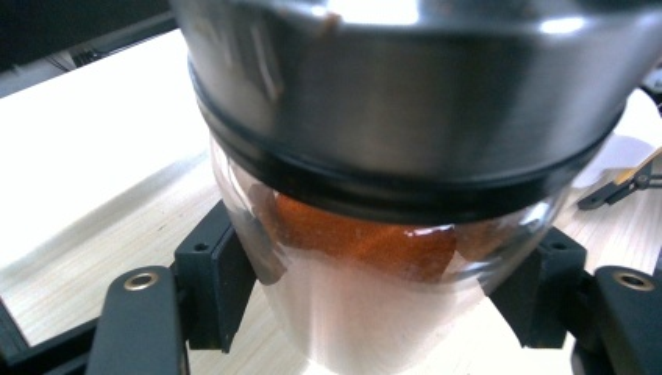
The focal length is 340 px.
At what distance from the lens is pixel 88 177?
30.5 cm

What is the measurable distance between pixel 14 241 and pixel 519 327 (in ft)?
1.13

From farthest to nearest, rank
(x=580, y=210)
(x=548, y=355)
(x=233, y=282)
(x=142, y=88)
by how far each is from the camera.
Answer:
(x=142, y=88), (x=580, y=210), (x=548, y=355), (x=233, y=282)

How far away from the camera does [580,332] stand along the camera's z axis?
0.07 metres

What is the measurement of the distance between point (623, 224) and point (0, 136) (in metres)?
0.59

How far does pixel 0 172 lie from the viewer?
0.30 meters

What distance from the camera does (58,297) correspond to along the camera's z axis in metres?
0.24

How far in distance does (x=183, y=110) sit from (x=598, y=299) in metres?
0.38

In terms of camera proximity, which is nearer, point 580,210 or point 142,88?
point 580,210

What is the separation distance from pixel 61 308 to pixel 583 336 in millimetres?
293

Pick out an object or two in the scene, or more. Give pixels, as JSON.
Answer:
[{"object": "glass jar", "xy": [375, 258]}]

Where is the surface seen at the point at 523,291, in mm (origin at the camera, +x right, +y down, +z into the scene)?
(44, 24, 78)

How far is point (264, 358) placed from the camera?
221mm

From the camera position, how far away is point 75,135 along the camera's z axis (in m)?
0.34

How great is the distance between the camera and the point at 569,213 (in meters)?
0.30

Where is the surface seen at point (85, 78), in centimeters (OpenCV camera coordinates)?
(-29.1, -12.9, 39.7)

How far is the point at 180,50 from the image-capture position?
0.44 meters

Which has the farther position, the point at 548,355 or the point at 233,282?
the point at 548,355
